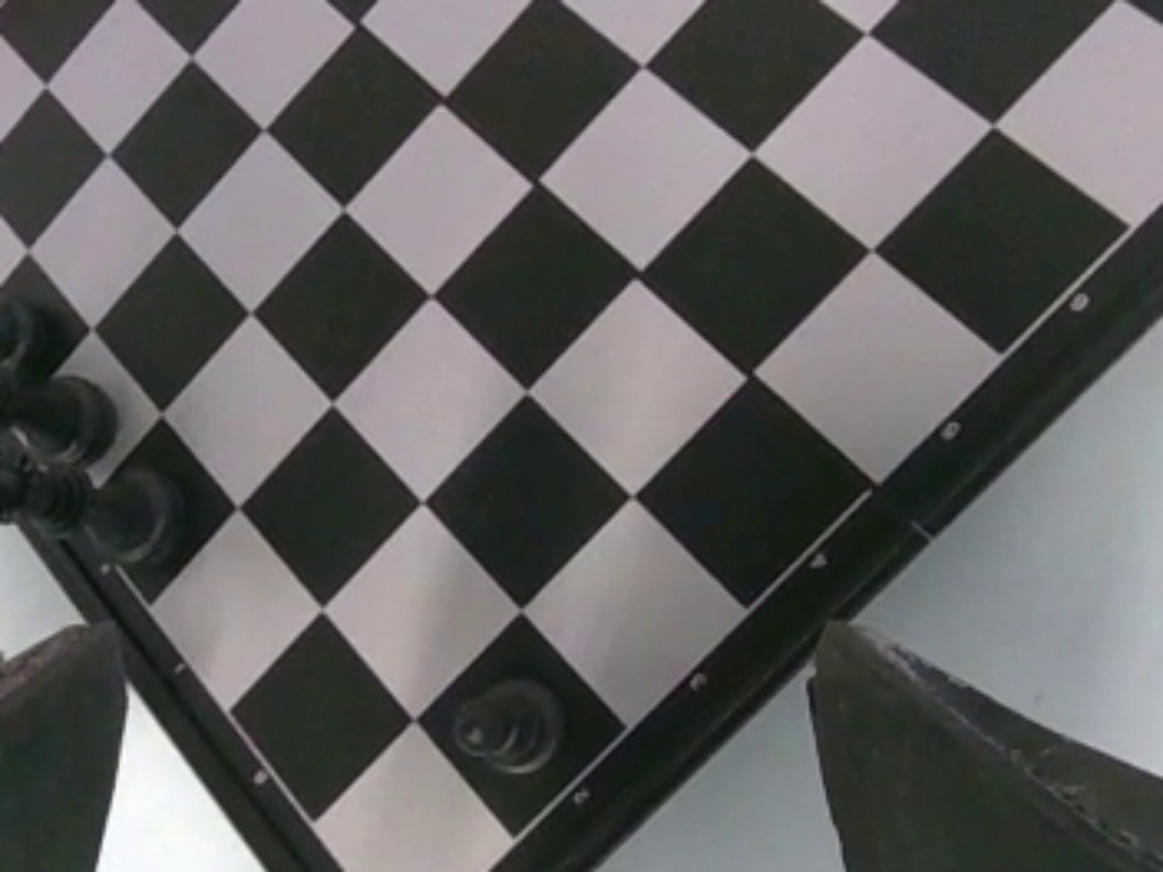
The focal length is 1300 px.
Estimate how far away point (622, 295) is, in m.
0.292
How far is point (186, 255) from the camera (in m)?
0.340
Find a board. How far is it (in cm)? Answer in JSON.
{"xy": [579, 153], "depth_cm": 30.2}
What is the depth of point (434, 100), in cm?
32.0
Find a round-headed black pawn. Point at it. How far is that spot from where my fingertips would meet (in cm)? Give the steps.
Where the fingertips would meet: at (463, 652), depth ≈ 14.9 cm
Round-headed black pawn: at (507, 728), depth ≈ 26.7 cm
Forward = object depth − fingertip depth = 26.7 − 14.9 = 11.8 cm
Right of the fingertips ≈ 0.8 cm
Down from the fingertips ≈ 2.9 cm
Straight-line distance = √(forward² + right² + down²) = √(11.8² + 0.8² + 2.9²) = 12.2 cm
